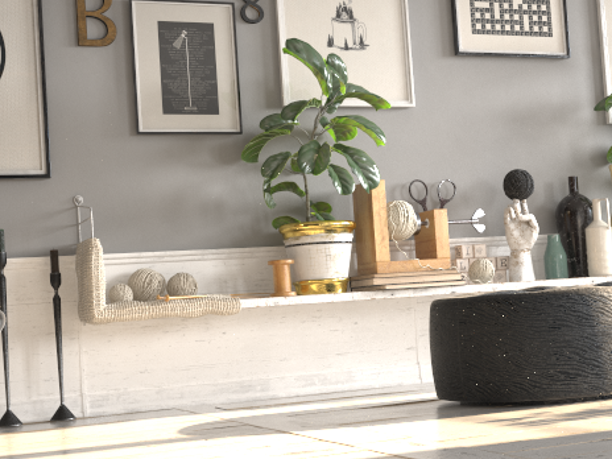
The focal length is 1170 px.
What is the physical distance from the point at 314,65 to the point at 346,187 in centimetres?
47

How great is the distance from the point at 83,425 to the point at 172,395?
55 cm

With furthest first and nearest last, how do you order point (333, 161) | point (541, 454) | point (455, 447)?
1. point (333, 161)
2. point (455, 447)
3. point (541, 454)

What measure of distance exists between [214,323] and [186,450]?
64.7 inches

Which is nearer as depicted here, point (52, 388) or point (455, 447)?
point (455, 447)

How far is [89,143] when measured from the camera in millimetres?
4490

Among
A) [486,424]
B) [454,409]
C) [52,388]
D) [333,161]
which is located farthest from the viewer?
[333,161]

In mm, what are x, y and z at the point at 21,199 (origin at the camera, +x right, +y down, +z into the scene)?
(-1037, -108, 4390)

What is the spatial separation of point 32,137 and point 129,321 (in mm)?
794

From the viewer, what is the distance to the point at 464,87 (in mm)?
5048

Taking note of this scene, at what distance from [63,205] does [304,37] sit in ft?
3.88

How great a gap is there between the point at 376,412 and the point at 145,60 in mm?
1760

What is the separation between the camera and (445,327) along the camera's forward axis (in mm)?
3582

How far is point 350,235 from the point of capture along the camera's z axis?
449 centimetres

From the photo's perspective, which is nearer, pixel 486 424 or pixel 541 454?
pixel 541 454

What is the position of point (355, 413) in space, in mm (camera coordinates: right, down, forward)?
(154, 571, 3614)

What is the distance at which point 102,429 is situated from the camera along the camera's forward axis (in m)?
3.75

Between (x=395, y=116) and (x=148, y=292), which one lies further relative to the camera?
(x=395, y=116)

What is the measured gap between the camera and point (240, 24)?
15.5ft

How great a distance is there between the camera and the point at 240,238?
15.3ft

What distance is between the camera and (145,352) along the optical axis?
4487 mm

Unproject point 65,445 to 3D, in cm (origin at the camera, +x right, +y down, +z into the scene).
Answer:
(-67, 60, 333)

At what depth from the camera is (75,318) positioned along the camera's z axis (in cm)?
441
